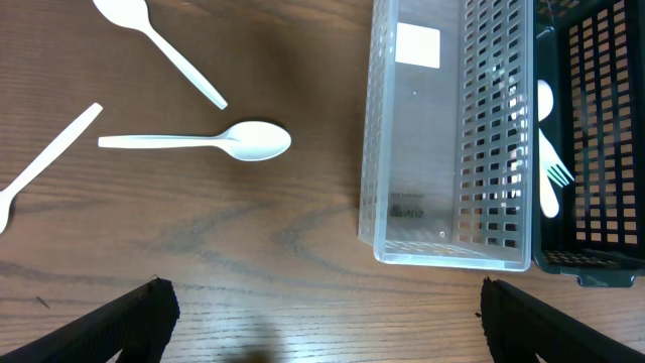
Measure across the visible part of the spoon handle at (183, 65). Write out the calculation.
Real span: about 10.0 cm
Edges: (147, 29), (225, 107)
Apparent span = sqrt((225 - 147)^2 + (107 - 29)^2) = 110 px
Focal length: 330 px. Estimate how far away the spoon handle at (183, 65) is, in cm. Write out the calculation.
Distance from the camera = focal length * real span / apparent span = 330 * 10.0 / 110 = 30.0 cm
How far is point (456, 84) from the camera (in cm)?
35.9
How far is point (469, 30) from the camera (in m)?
0.353
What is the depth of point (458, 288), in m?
0.337
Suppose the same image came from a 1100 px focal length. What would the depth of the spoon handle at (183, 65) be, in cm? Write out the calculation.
Distance from the camera = focal length * real span / apparent span = 1100 * 10.0 / 110 = 100.0 cm
